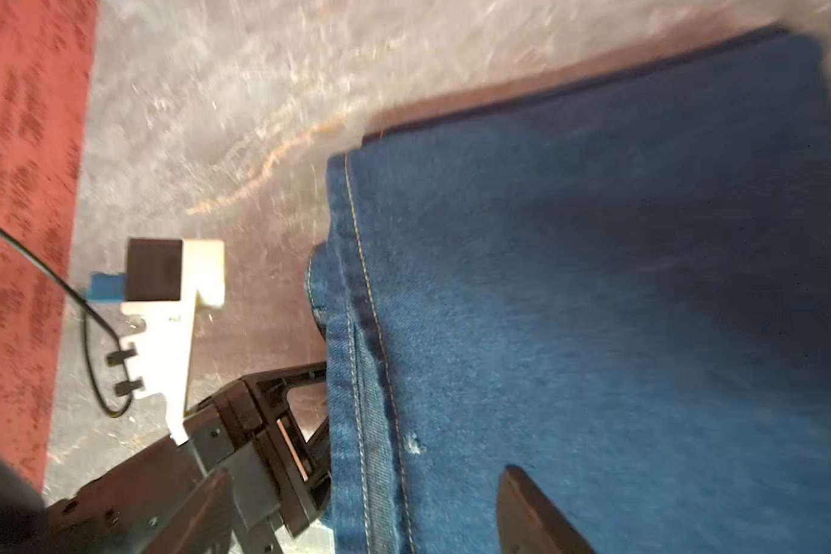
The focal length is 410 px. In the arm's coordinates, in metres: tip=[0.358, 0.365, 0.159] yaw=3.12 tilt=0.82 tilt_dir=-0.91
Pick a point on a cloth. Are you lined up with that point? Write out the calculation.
Cloth: at (589, 285)
Spot straight below the gripper: (494, 402)
Error right in the picture ≈ 0.043 m
Error up in the picture ≈ 0.050 m
Picture right, in the arm's axes = (cos(yaw), sin(yaw)) = (cos(3.12), sin(3.12)) = (-1.000, 0.022)
Picture up, in the arm's axes = (-sin(yaw), cos(yaw)) = (-0.022, -1.000)
Move = error right × picture right + error up × picture up = 0.043 × (-1.000, 0.022) + 0.050 × (-0.022, -1.000) = (-0.044, -0.049) m
Target = tip + move = (0.358, 0.365) + (-0.044, -0.049) = (0.314, 0.316) m
Length of the move = √((-0.044)² + (-0.049)²) = 0.066 m
Lined up (within 0.02 m)? 0.066 ≥ 0.02, so no
